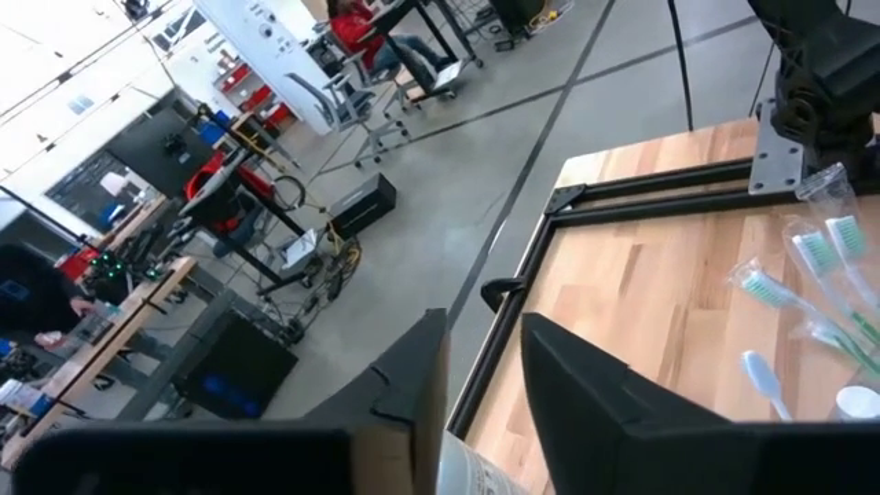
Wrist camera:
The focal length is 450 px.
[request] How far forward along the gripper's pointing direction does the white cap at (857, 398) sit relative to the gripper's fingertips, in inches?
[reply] 5.6 in more.
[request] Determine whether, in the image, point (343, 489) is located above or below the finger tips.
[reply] In the image, point (343, 489) is below the finger tips.
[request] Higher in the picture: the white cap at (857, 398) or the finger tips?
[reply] The finger tips are higher in the picture.
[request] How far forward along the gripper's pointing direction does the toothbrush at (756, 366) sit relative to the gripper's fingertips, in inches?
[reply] 6.2 in more.
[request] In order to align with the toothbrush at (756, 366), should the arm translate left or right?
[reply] Right!
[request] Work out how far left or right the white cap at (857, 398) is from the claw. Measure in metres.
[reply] Looks like 0.259 m to the right.
